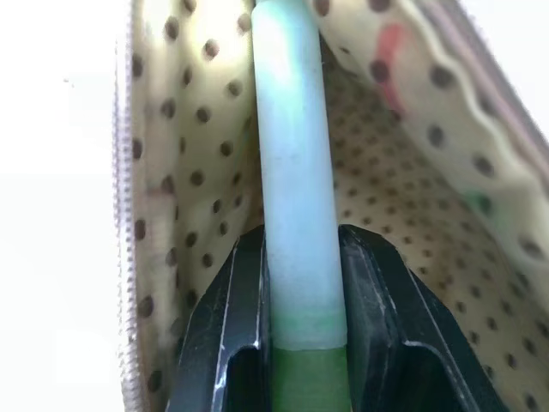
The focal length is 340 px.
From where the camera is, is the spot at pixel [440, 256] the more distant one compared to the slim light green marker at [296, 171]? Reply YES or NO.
YES

